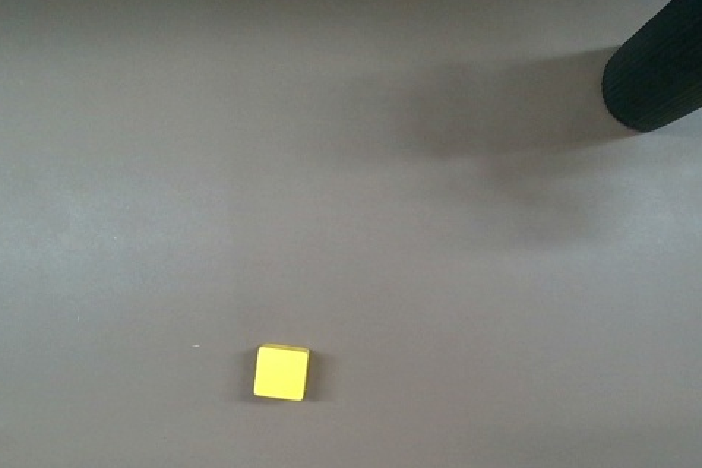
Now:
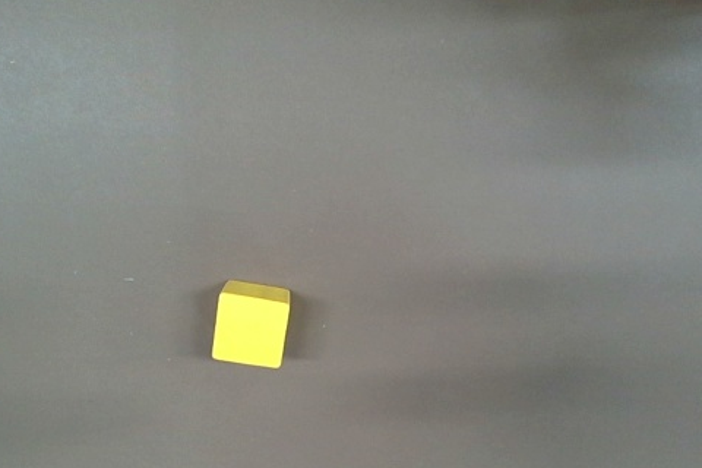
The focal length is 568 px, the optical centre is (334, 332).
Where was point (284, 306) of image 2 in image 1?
[304, 354]
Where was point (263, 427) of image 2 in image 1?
[292, 456]
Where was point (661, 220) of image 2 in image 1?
[578, 285]
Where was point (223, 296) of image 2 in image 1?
[261, 349]
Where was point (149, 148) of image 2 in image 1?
[212, 256]
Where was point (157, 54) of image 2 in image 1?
[217, 197]
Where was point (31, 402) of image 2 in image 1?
[122, 440]
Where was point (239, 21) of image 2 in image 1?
[270, 173]
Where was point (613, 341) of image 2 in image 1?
[557, 378]
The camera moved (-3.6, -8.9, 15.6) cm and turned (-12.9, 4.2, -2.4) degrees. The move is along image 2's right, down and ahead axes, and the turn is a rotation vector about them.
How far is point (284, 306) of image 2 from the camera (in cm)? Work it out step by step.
In image 1: (304, 354)
Lens distortion: small
With the camera's turn undone = (304, 354) rotated by (12.9, -4.2, 2.4) degrees = (263, 222)
Parallax in y = 222 - 306 = -84 px
Pixels from centre = 222 - 332 = -110 px
Depth = (focal length · move down - pixels from centre · move ahead) / parallax = (568 · (-8.9) - (-110) · 15.6) / (-84) = (-5055.2 - (-1716)) / (-84) = -3339.2 / (-84) = 39.8 cm
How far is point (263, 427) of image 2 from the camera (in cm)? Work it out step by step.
In image 1: (292, 456)
Lens distortion: small
With the camera's turn undone = (292, 456) rotated by (12.9, -4.2, 2.4) degrees = (249, 324)
Parallax in y = 324 - 427 = -103 px
Pixels from centre = 324 - 332 = -8 px
Depth = (focal length · move down - pixels from centre · move ahead) / parallax = (568 · (-8.9) - (-8) · 15.6) / (-103) = (-5055.2 - (-124.8)) / (-103) = -4930.4 / (-103) = 47.9 cm
